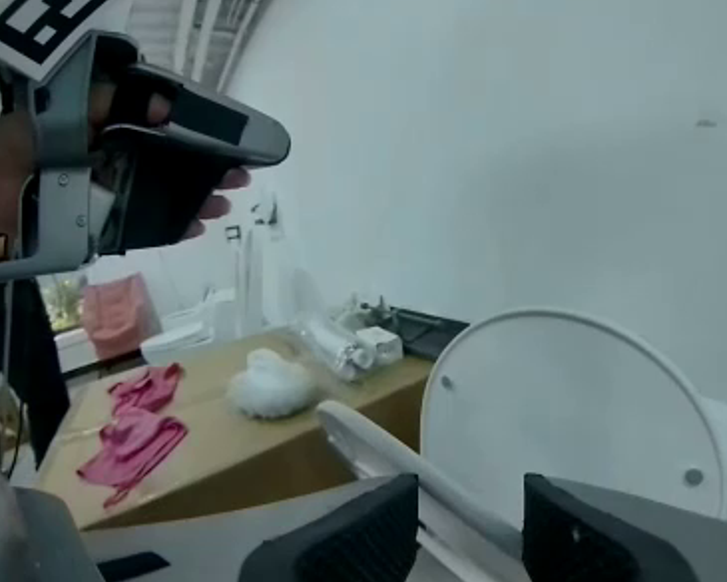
Does pixel (492, 172) or pixel (710, 483) sit farther from the camera?
=> Pixel (492, 172)
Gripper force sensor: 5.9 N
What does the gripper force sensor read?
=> The gripper force sensor reads 5.9 N.
What is the depth value of pixel (277, 305) (cm)?
=> 176.7 cm
Depth reading at pixel (706, 493) (cm)?
=> 8.9 cm
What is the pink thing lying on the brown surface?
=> A crumpled cloth
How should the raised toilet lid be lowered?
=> Hold it by its rim and lower it slowly so it doesn't slam.
Can you tell if the lid seen at (596, 413) is closer to the camera than pixel (504, 353)?
=> Yes
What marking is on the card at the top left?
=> It has a black and white square pattern, like a printed marker.
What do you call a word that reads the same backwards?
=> A palindrome
